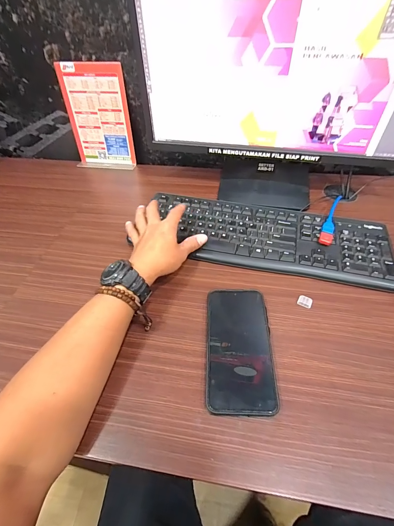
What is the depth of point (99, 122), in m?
0.59
